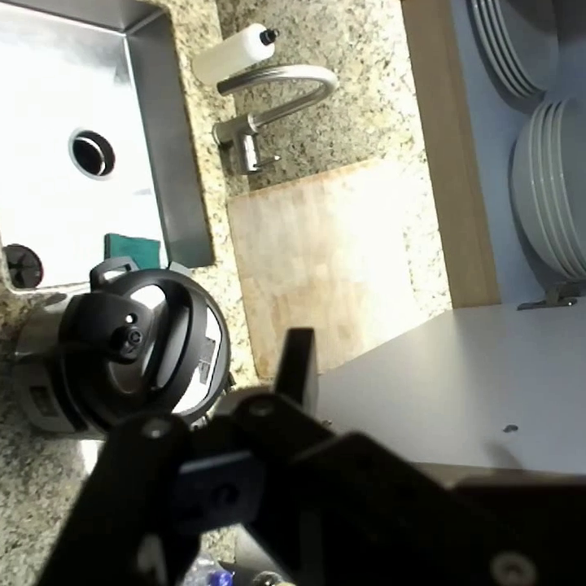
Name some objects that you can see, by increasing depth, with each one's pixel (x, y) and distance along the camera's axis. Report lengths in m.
1. white plate: [484, 32], 0.704 m
2. white plate: [503, 50], 0.712 m
3. white plate: [523, 188], 0.716 m
4. black pressure cooker: [155, 340], 0.761 m
5. white plate: [528, 28], 0.772 m
6. white bottle: [255, 43], 1.091 m
7. wooden cutting board: [325, 252], 1.109 m
8. metal faucet: [240, 132], 1.185 m
9. green sponge: [145, 252], 1.205 m

